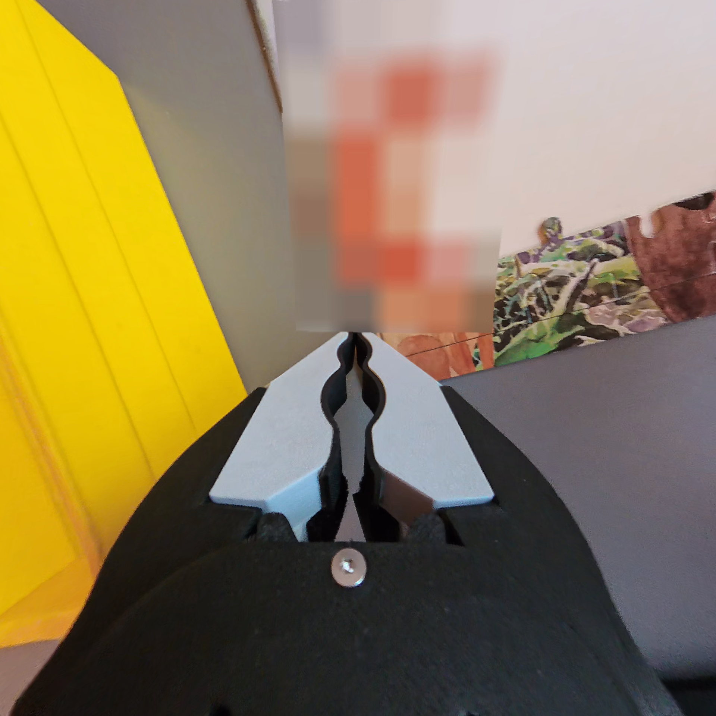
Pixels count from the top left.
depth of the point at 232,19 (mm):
155
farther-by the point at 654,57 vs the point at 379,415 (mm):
33
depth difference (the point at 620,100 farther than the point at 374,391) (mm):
23
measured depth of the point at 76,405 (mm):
85
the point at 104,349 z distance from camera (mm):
100
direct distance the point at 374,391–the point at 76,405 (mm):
87
